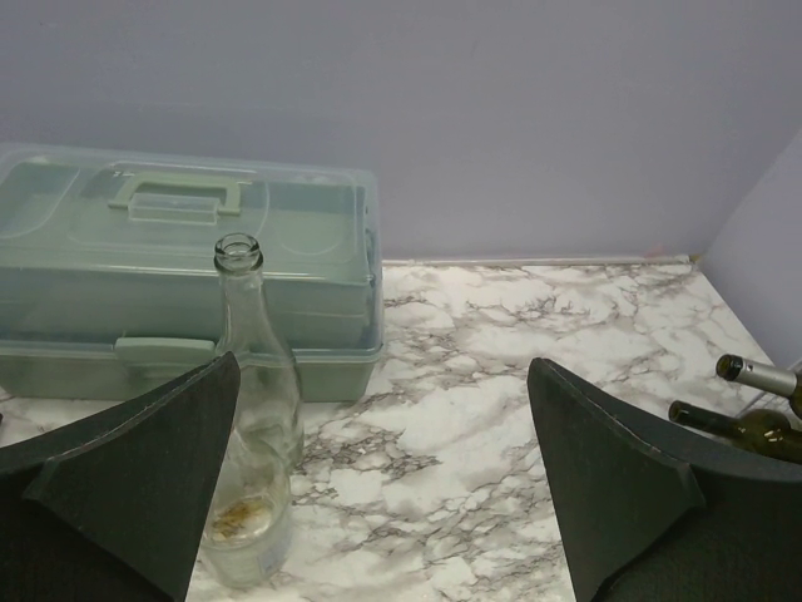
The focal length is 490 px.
Question: Measured only along the gripper's pointing direction, how far away from the fingertips is the bottle located at (268, 400) (centimeters)? A rough figure will do. Digits only.
Answer: 13

Question: How far apart are the fingertips and the bare marble located at (421, 488) (centimeters)? A rough figure will do. Digits only.
Answer: 43

Question: do i go right to grab the bottle located at (268, 400)? Return a boolean.
Answer: False

